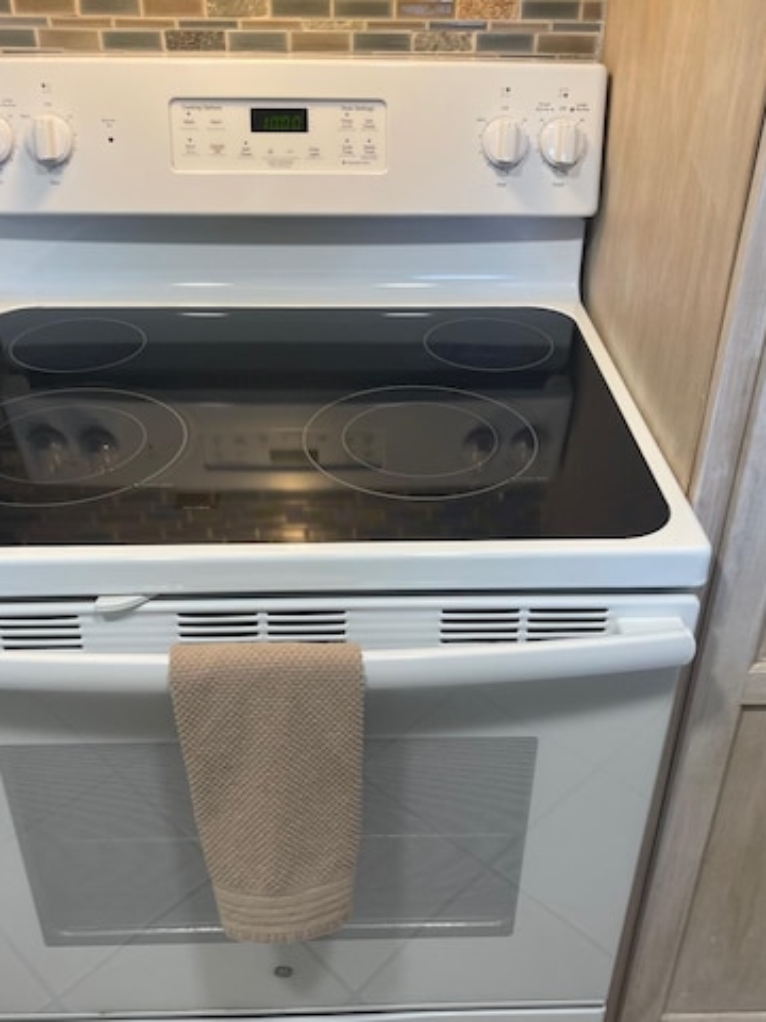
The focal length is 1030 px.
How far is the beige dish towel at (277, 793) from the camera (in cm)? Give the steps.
Edge pixels: (270, 642), (270, 944)
Actual span ≈ 24.8 cm
Apparent span = 944 − 642 = 302 px
Distance = focal length × actual span / apparent span = 1030 × 24.8 / 302 = 84.6 cm
